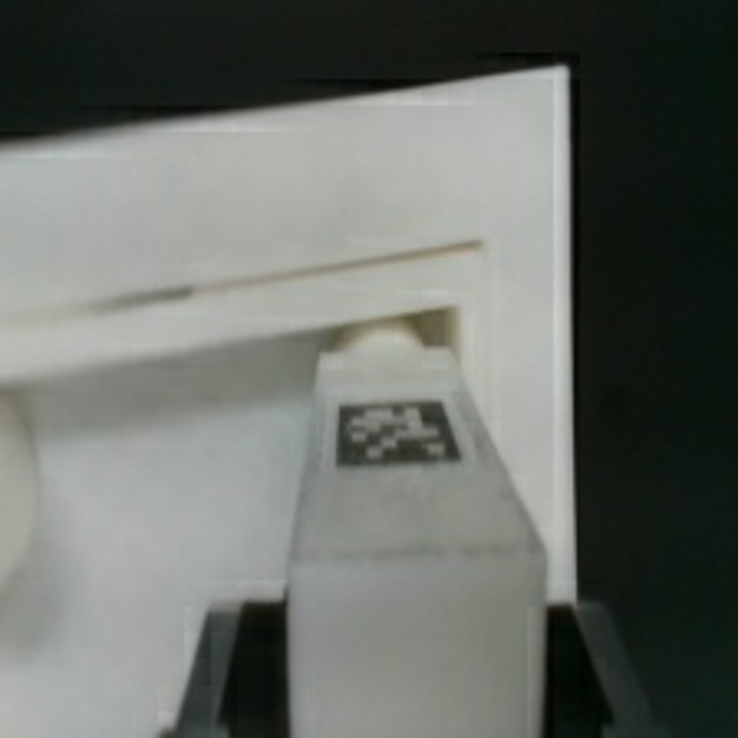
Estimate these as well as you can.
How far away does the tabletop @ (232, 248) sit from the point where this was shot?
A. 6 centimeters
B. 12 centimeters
B
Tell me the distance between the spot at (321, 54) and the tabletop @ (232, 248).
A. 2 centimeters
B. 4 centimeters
B
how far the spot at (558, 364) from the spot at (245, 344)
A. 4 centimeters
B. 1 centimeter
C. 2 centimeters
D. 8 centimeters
D
